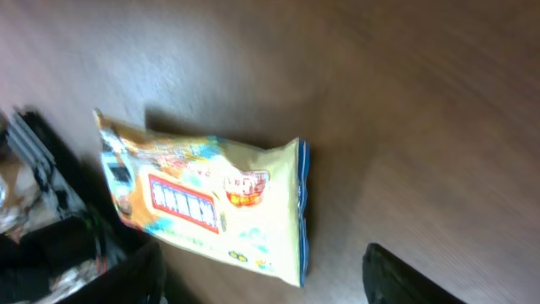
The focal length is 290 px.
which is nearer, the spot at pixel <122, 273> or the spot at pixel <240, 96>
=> The spot at pixel <122, 273> is nearer the lens.
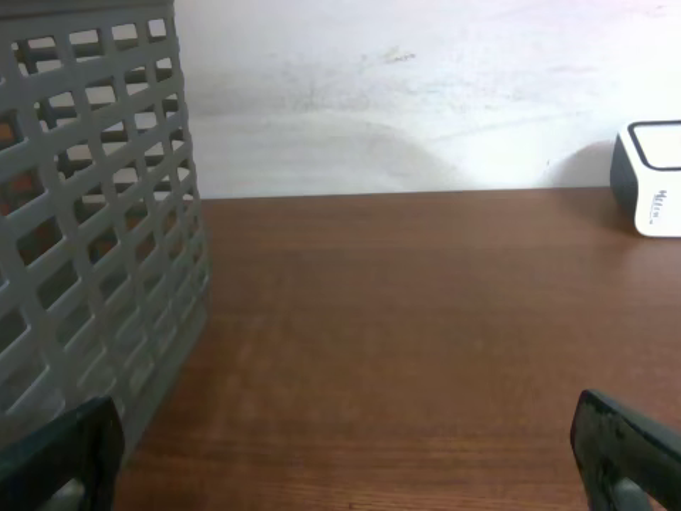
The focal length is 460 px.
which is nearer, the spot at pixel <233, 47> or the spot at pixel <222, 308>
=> The spot at pixel <222, 308> is nearer the lens.
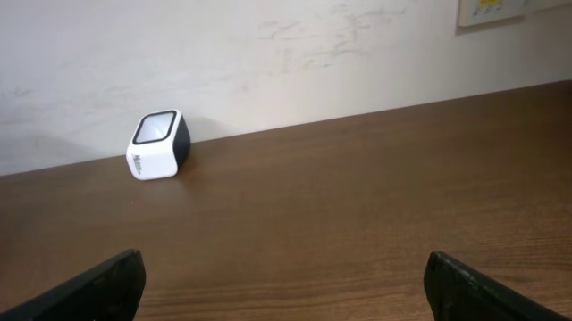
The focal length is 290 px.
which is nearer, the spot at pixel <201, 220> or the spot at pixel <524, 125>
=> The spot at pixel <201, 220> is nearer the lens.
